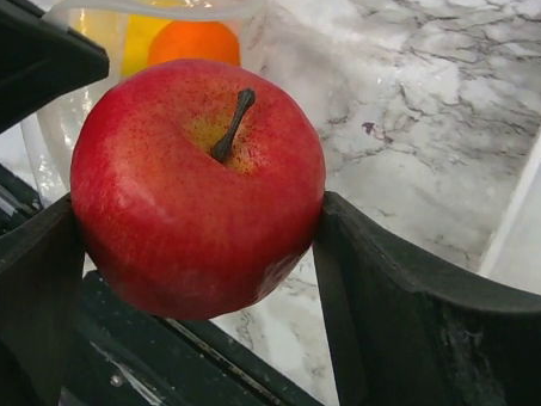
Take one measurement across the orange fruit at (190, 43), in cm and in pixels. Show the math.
Actual size ≈ 6.5 cm
Opposite edges: (152, 43), (238, 44)
Size in pixels = √((238 - 152)² + (44 - 43)²) = 86 px
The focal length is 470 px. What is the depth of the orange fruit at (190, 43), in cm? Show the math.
Depth = focal length × actual size / size in pixels = 470 × 6.5 / 86 = 35.5 cm
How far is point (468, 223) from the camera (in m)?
0.322
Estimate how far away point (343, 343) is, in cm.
11.7
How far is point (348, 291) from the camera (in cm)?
11.1
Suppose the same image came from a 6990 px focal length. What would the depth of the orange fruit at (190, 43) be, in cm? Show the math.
Depth = focal length × actual size / size in pixels = 6990 × 6.5 / 86 = 528.3 cm
